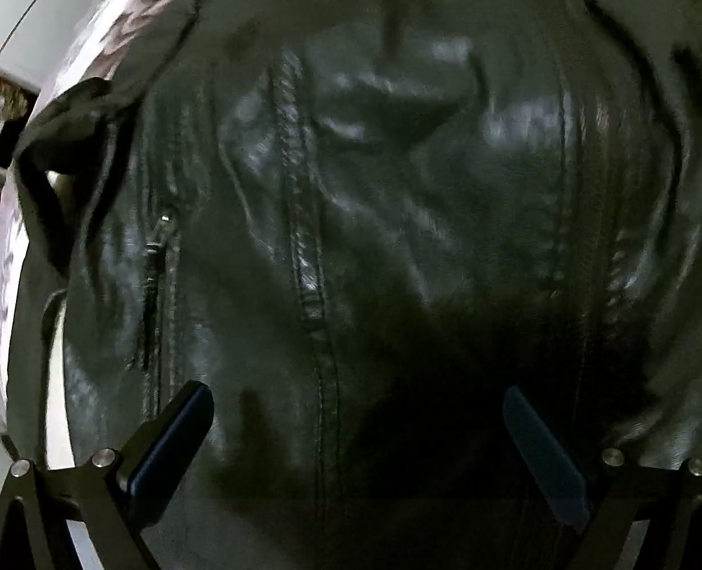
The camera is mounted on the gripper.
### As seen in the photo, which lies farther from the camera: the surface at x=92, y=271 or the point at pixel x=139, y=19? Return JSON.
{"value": "point at pixel x=139, y=19"}

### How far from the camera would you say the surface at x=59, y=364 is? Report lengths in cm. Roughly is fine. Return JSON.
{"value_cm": 19}

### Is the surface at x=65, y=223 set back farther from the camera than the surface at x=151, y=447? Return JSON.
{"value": true}

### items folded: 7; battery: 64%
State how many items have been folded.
7 items have been folded.

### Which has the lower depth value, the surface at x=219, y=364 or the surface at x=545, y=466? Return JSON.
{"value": "surface at x=545, y=466"}

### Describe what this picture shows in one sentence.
A dark, shiny leather-look garment with stitched seams and a zipper lies spread out beneath the two open fingers of a gripper.

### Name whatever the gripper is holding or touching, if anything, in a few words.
Nothing held; the fingers are open.

